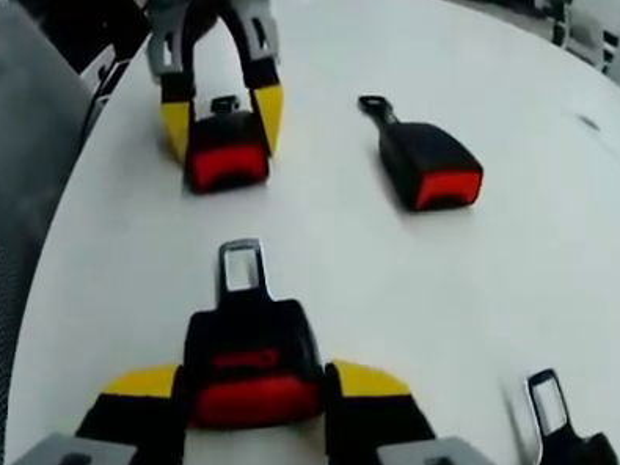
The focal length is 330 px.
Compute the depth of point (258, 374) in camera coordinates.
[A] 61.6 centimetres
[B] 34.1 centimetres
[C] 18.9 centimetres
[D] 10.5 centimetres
D

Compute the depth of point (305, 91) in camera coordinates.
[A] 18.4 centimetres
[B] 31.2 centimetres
B

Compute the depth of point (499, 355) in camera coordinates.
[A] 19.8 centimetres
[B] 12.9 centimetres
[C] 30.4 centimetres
B

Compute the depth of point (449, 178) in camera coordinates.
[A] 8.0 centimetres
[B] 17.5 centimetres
B

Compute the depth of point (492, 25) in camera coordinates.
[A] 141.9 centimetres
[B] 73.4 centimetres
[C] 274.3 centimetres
B

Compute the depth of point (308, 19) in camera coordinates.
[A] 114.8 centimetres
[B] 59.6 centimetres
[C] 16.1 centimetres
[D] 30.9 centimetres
B

